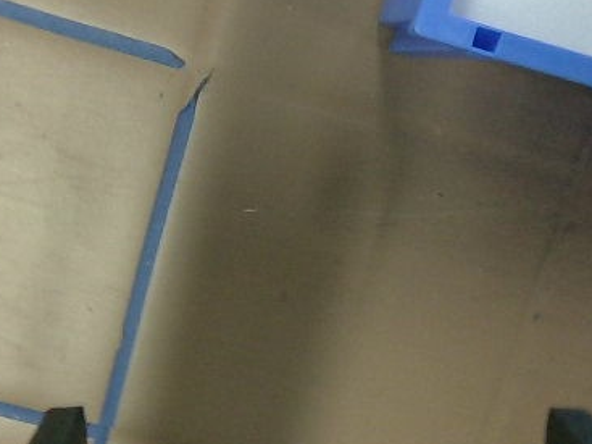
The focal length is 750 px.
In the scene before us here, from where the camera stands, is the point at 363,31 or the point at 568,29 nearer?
the point at 568,29

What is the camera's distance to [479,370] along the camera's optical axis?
487 mm

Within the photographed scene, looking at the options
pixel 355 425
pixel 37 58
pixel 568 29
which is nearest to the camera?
pixel 568 29

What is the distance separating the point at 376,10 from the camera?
44.1 cm

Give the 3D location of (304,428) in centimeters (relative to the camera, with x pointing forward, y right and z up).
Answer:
(48.5, 0.5, -13.2)

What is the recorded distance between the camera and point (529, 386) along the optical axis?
49.2 cm

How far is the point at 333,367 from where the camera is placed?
0.48 metres

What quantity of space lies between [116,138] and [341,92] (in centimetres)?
13.8

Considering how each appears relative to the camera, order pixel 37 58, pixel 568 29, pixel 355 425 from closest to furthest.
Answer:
pixel 568 29, pixel 37 58, pixel 355 425

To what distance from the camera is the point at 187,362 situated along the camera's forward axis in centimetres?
47.1

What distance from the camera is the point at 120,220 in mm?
452

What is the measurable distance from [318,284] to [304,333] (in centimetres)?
3.2

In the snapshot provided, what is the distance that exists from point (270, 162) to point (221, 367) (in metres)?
0.13

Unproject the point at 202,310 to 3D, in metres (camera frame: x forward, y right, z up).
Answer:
(0.466, -0.059, -0.055)

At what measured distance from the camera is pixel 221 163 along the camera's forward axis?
1.478ft

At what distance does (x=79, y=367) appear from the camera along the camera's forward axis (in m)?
0.47

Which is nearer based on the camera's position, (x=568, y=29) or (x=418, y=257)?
(x=568, y=29)

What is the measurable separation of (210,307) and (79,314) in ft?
0.27

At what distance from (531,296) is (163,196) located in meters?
0.24

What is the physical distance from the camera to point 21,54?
42.9 centimetres

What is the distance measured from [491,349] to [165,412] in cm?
21.0

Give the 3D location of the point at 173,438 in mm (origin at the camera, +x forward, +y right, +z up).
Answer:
(480, -79, -138)
